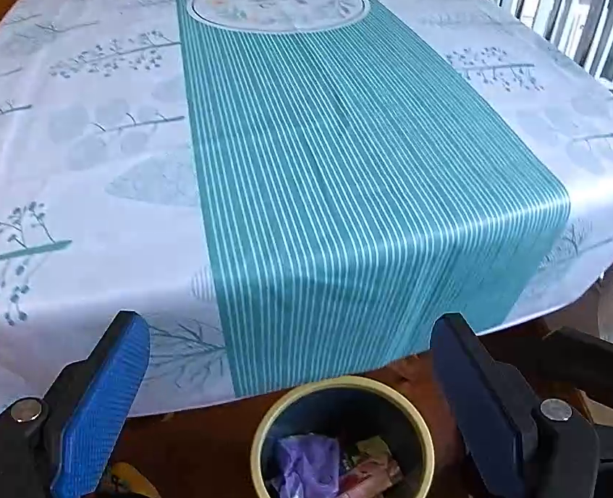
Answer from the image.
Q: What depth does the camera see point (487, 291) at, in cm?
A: 30.1 cm
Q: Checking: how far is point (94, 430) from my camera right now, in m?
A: 0.084 m
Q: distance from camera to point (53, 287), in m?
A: 0.202 m
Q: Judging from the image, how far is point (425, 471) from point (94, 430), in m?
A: 0.560 m
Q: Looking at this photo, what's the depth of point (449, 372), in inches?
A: 4.3 in
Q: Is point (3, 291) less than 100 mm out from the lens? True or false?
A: false
